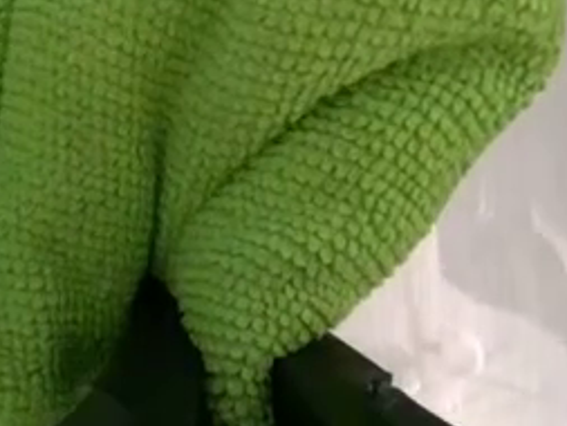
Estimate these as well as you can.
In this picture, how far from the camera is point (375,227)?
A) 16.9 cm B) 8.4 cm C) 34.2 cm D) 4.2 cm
B) 8.4 cm
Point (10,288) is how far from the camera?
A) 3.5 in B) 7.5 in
A) 3.5 in
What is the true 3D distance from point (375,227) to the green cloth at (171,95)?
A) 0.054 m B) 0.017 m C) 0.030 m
C) 0.030 m
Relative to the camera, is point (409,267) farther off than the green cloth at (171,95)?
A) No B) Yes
B) Yes
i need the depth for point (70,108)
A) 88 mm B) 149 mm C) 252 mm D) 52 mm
A) 88 mm
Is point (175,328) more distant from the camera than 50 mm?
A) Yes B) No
A) Yes
